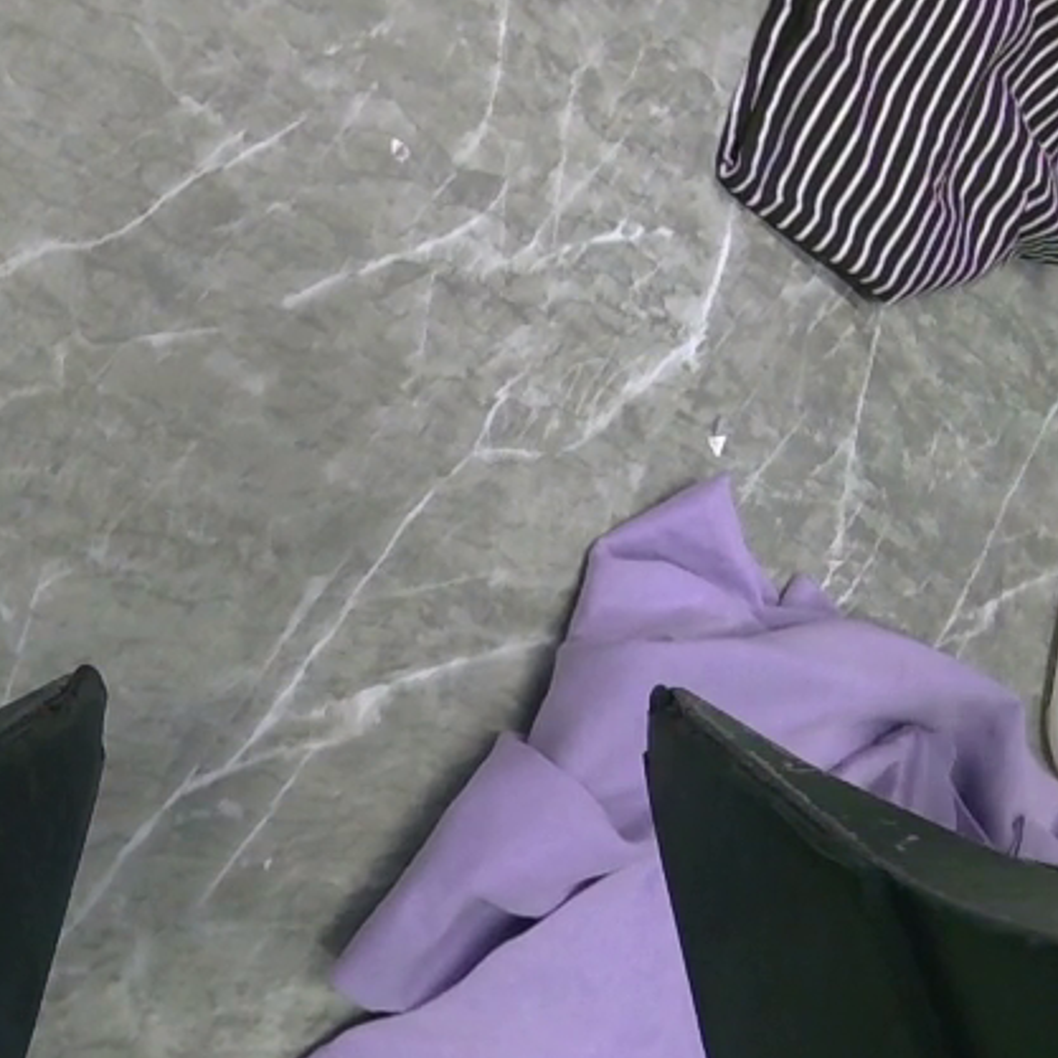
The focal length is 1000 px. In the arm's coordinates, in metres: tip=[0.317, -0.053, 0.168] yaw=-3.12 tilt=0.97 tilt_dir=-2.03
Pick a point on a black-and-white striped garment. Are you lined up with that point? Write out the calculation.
Black-and-white striped garment: pixel (932, 128)
Where the gripper would land if lowered vertically: (87, 618)
Error right in the picture ~ 0.349 m
Error up in the picture ~ 0.201 m
Picture right, in the arm's axes = (cos(yaw), sin(yaw)) = (cos(-3.12), sin(-3.12)) = (-1.000, -0.022)
Picture up, in the arm's axes = (-sin(yaw), cos(yaw)) = (0.022, -1.000)
Move = error right * picture right + error up * picture up = 0.349 * (-1.000, -0.022) + 0.201 * (0.022, -1.000) = (-0.345, -0.209) m
Target = tip + move = (0.317, -0.053) + (-0.345, -0.209) = (-0.028, -0.262) m
Length of the move = sqrt((-0.345)**2 + (-0.209)**2) = 0.403 m
Lined up (within 0.02 m)? 0.403 >= 0.02, so no
